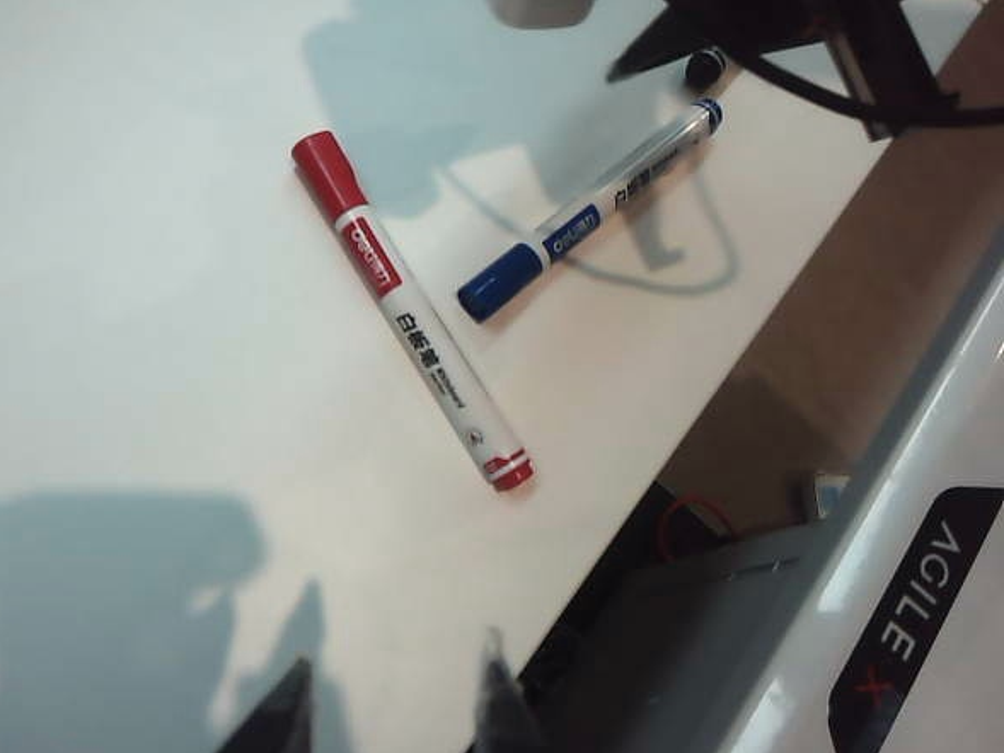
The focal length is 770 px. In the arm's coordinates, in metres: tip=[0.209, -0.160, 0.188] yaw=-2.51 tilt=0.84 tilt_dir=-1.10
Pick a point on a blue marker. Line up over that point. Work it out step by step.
Blue marker: pixel (570, 225)
Spot straight below the gripper: (347, 655)
Gap right in the image ≈ 0.072 m
Gap up in the image ≈ 0.156 m
Image right, in the arm's axes = (cos(yaw), sin(yaw)) = (cos(-2.51), sin(-2.51)) = (-0.807, -0.590)
Image up, in the arm's axes = (-sin(yaw), cos(yaw)) = (0.590, -0.807)
Move = gap right · image right + gap up · image up = 0.072 · (-0.807, -0.590) + 0.156 · (0.590, -0.807) = (0.034, -0.168) m
Target = tip + move = (0.209, -0.160) + (0.034, -0.168) = (0.243, -0.328) m
Distance to move = √(0.034² + (-0.168)²) = 0.171 m
Lined up to begin with (within 0.02 m)? 0.171 ≥ 0.02, so no
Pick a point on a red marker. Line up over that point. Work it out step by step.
Red marker: pixel (486, 436)
Spot straight below the gripper: (347, 655)
Gap right in the image ≈ 0.042 m
Gap up in the image ≈ 0.072 m
Image right, in the arm's axes = (cos(yaw), sin(yaw)) = (cos(-2.51), sin(-2.51)) = (-0.807, -0.590)
Image up, in the arm's axes = (-sin(yaw), cos(yaw)) = (0.590, -0.807)
Move = gap right · image right + gap up · image up = 0.042 · (-0.807, -0.590) + 0.072 · (0.590, -0.807) = (0.009, -0.083) m
Target = tip + move = (0.209, -0.160) + (0.009, -0.083) = (0.218, -0.243) m
Distance to move = √(0.009² + (-0.083)²) = 0.083 m
Lined up to begin with (within 0.02 m)? 0.083 ≥ 0.02, so no
